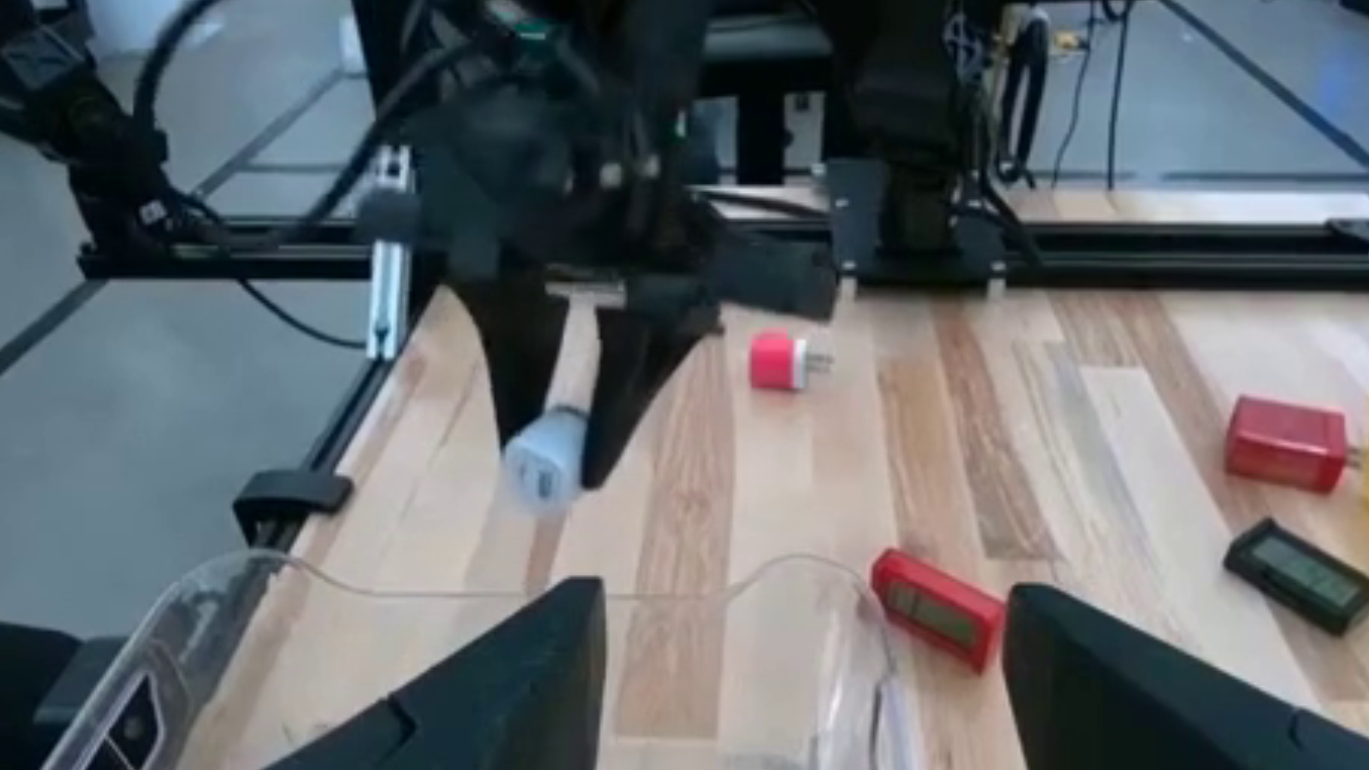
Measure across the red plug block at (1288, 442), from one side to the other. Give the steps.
True span ~ 4.6 cm
Edges: (1280, 484), (1296, 407)
Span in pixels = sqrt((1296 - 1280)**2 + (484 - 407)**2) = 79 px
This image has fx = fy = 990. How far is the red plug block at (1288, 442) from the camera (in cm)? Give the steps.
Distance = focal length * true span / span in pixels = 990 * 4.6 / 79 = 57.6 cm
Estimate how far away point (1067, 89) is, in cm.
362.9
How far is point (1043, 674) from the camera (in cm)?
9.5
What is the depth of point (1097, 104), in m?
3.552
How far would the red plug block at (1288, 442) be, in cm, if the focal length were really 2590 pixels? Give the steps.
Distance = focal length * true span / span in pixels = 2590 * 4.6 / 79 = 150.8 cm
